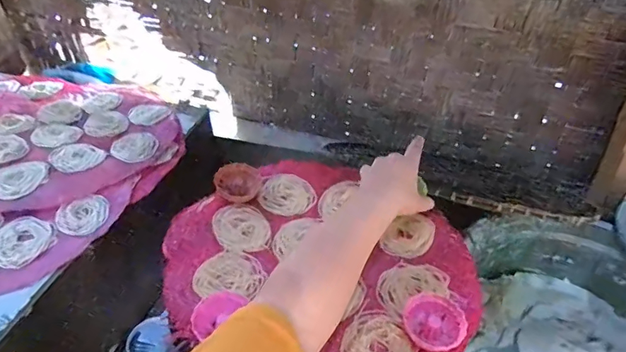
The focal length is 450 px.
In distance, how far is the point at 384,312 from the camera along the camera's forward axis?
1.592 ft

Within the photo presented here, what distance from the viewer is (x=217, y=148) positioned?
80.8 centimetres

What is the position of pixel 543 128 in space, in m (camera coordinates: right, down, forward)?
(0.441, -0.090, 0.866)

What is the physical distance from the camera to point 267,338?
1.050 ft

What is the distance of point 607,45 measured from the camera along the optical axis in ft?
2.393

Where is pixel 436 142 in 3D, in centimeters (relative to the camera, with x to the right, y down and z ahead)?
(25.9, -7.0, 95.2)

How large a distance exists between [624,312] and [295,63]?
2.489 ft

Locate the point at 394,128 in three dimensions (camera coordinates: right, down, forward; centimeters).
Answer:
(17.5, -10.1, 97.3)

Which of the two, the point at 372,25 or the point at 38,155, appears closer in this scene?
the point at 38,155

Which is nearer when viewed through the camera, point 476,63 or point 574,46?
point 574,46

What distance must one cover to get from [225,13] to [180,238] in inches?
23.16

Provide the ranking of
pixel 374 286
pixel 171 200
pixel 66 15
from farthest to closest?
1. pixel 66 15
2. pixel 171 200
3. pixel 374 286

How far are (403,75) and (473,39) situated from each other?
0.487 ft

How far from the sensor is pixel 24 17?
119.1 centimetres

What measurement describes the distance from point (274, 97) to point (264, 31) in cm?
16.1

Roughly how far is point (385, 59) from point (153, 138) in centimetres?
46.0

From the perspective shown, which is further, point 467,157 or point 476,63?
point 467,157

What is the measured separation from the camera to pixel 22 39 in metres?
1.222

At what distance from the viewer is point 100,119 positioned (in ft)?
2.661

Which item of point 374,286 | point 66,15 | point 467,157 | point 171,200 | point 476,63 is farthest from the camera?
point 66,15

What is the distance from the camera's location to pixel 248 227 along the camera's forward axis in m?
0.575

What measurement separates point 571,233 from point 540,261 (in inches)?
2.78

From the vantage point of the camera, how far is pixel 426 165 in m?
0.982
